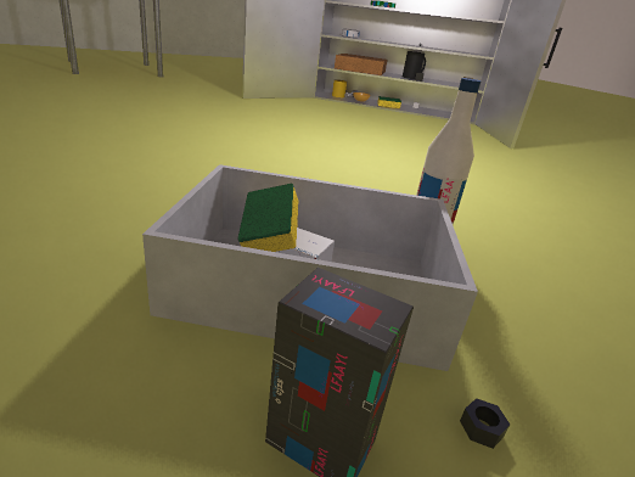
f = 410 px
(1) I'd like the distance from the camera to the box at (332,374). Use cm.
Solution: 30.9 cm or so.
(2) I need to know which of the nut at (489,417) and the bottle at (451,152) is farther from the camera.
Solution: It's the bottle.
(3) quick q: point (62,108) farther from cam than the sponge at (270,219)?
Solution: Yes.
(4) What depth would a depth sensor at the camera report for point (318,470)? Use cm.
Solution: 36.4 cm.
